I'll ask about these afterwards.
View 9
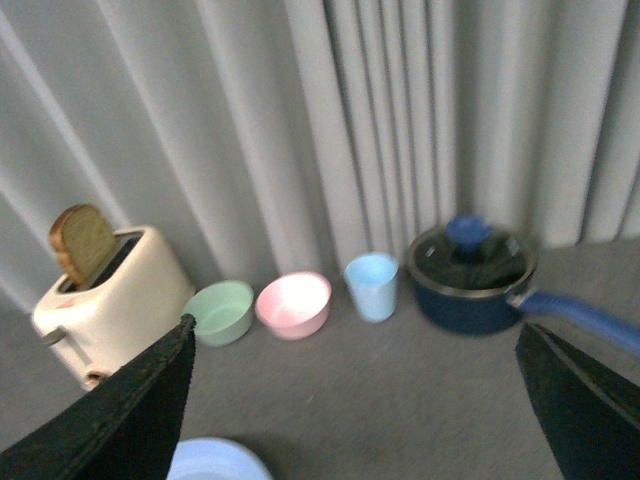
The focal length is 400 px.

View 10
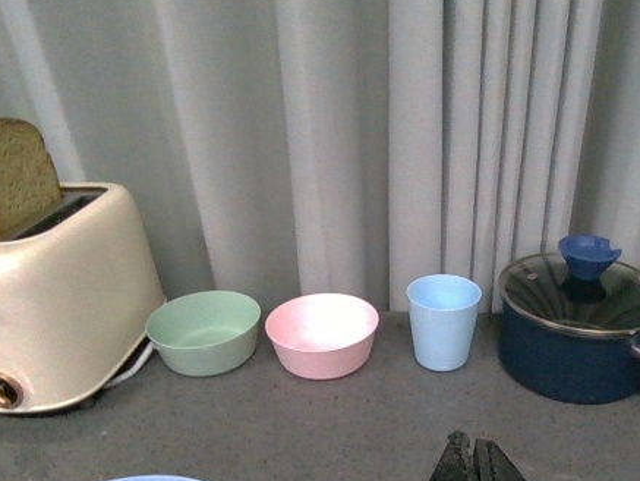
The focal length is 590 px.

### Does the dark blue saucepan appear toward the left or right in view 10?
right

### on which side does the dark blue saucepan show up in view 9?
right

